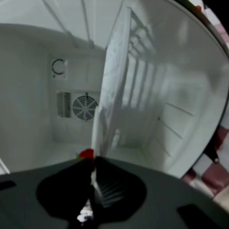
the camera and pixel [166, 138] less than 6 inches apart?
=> nope
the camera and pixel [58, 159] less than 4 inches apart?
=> nope
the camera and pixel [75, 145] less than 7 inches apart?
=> nope
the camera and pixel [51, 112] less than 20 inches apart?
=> yep
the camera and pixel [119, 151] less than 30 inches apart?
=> yep
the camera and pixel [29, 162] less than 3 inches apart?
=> nope
